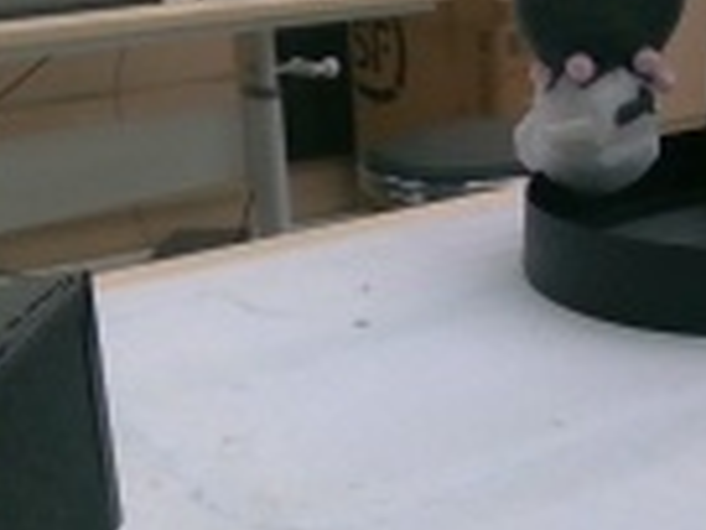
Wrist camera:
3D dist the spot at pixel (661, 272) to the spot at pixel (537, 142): 9.1 cm.
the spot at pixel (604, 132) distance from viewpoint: 40.7 cm.
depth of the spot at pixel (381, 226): 49.8 cm.
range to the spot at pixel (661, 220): 47.1 cm.
